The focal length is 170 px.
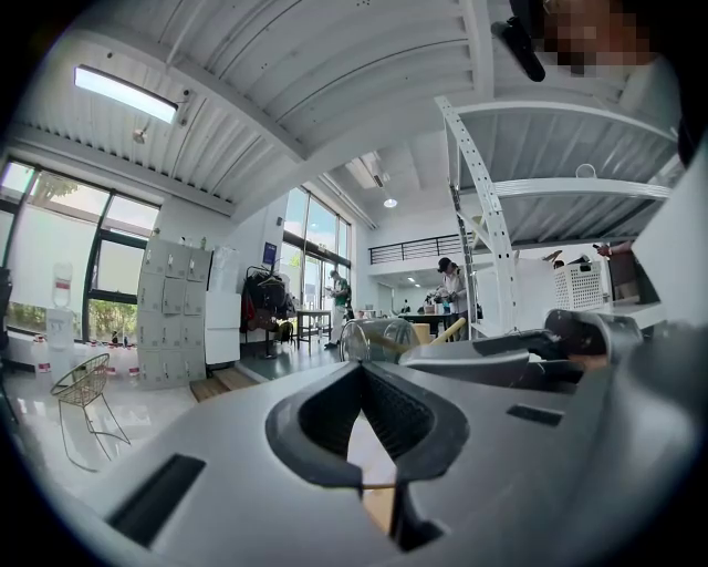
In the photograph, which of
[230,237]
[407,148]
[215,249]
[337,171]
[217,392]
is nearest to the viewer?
[217,392]

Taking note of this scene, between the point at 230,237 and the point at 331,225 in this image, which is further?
the point at 331,225

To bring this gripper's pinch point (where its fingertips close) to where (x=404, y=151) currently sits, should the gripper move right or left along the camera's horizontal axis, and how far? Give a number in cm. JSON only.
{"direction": "right", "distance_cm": 136.2}

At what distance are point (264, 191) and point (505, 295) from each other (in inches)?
103.41

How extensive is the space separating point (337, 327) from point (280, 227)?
2.582m

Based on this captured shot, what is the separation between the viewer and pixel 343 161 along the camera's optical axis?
1.608 metres

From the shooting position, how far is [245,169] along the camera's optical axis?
178.5 centimetres

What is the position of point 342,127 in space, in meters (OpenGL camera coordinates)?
(-0.157, 1.565, -1.381)

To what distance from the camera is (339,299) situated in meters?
3.561

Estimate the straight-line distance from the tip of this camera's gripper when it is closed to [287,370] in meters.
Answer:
2.331

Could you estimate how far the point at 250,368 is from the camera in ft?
6.024

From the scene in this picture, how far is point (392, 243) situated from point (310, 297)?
404.2 cm

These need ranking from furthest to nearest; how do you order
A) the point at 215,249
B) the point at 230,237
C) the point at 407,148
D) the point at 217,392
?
the point at 407,148
the point at 230,237
the point at 215,249
the point at 217,392

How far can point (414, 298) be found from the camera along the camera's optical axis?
685.3cm

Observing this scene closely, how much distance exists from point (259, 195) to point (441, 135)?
14.953 ft

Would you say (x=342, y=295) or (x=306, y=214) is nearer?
(x=342, y=295)

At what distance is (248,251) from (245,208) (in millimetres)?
857

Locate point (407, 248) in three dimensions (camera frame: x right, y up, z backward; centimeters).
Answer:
(199.0, 119.6, -643.2)

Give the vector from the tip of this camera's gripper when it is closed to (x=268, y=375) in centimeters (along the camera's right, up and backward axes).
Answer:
(-107.0, -110.7, -157.7)

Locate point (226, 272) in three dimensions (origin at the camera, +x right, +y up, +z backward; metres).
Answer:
(-1.919, 0.083, -2.077)

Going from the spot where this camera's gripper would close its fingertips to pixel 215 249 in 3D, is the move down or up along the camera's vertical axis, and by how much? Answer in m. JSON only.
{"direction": "up", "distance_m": 0.468}

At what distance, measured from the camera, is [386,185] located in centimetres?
566.3

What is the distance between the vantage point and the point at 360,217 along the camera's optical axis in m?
6.846

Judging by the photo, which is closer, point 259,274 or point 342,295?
point 259,274

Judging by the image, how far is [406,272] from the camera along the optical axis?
649.5 cm

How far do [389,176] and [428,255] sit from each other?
3175 mm

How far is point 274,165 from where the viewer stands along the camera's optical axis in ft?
5.971
